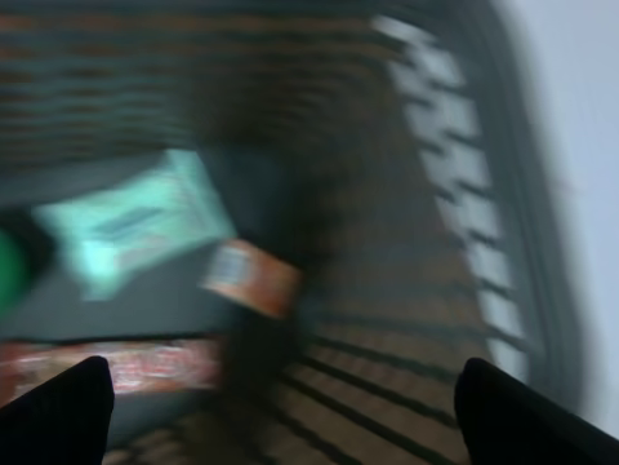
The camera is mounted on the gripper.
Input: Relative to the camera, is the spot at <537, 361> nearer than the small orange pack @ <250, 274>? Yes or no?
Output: yes
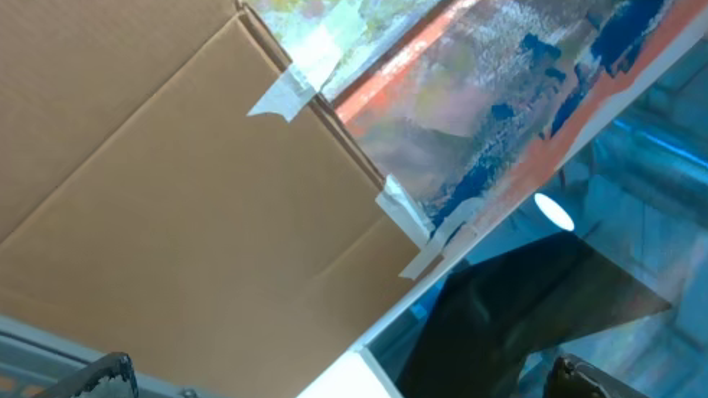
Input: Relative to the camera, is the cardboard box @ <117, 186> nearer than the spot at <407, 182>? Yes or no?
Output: yes
